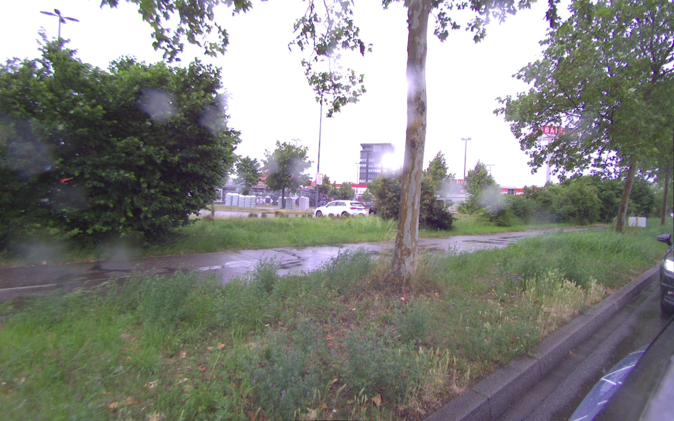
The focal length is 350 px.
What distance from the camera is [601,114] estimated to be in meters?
13.9

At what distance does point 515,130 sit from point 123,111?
1433 centimetres

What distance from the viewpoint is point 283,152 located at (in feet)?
124

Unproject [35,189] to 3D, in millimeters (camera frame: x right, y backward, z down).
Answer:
(-6808, -8002, -363)

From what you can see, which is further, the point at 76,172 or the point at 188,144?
the point at 188,144

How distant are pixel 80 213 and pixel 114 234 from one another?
0.88 meters

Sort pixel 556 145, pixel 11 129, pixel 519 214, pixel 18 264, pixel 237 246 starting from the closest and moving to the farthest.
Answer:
1. pixel 18 264
2. pixel 11 129
3. pixel 237 246
4. pixel 556 145
5. pixel 519 214

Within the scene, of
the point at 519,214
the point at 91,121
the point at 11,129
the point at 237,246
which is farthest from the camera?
the point at 519,214

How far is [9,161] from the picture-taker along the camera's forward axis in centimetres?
697

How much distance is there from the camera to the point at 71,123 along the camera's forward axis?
7.50 meters

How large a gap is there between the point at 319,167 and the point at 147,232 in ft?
92.2

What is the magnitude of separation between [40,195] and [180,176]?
300 cm

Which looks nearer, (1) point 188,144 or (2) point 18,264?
(2) point 18,264

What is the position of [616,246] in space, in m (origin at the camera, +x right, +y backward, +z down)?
(8.21, -10.05, 1.10)

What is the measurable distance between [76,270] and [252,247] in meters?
4.41

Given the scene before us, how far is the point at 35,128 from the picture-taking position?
7.49 meters

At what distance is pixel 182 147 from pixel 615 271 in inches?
410

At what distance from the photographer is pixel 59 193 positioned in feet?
26.3

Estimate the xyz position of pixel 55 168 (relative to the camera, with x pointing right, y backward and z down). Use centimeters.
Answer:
(-641, -807, -84)

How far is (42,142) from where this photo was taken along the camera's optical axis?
835 cm

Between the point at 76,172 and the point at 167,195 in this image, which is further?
the point at 167,195

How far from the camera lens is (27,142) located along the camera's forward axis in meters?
8.09

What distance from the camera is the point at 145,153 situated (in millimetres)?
8032
